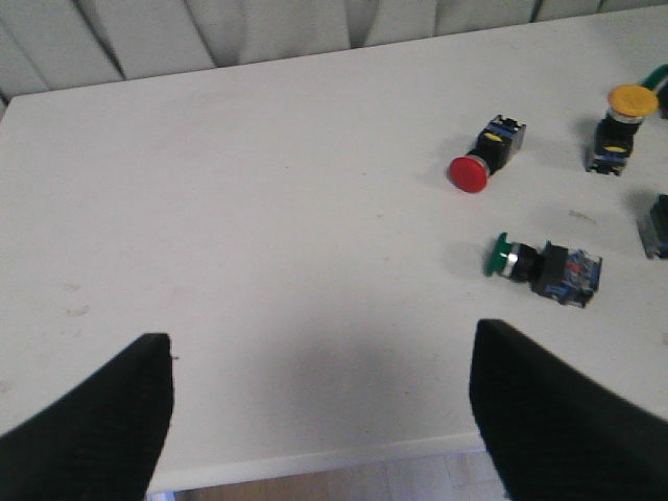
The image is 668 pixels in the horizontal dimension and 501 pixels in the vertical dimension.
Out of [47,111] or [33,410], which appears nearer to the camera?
[33,410]

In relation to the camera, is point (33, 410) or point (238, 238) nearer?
point (33, 410)

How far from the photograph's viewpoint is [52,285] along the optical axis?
0.439 meters

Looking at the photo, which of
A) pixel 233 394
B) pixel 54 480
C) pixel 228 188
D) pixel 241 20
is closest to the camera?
pixel 54 480

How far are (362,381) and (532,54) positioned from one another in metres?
0.415

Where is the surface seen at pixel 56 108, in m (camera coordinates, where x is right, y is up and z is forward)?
(-0.313, 0.135, 0.581)

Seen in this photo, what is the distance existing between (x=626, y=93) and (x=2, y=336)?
0.540 meters

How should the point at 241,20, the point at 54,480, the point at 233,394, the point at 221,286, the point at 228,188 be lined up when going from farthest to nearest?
the point at 241,20
the point at 228,188
the point at 221,286
the point at 233,394
the point at 54,480

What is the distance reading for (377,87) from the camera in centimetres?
55.7

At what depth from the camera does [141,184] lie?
502mm

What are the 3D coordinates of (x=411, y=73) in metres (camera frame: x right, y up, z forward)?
(0.085, 0.170, 0.566)

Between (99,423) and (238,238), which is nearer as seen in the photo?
(99,423)

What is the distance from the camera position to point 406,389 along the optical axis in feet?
1.169

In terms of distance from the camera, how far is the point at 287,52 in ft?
1.948

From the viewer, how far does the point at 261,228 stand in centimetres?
45.4

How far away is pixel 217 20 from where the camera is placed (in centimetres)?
55.4

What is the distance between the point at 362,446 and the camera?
33.9 centimetres

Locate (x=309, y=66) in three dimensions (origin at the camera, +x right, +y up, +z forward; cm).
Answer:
(-2.9, 18.5, 58.7)

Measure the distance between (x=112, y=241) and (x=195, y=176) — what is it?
0.097 metres

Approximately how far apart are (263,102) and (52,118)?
0.236 m

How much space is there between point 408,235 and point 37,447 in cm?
38.4

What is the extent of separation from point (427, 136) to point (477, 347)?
1.380 ft

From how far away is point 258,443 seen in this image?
34.5 cm
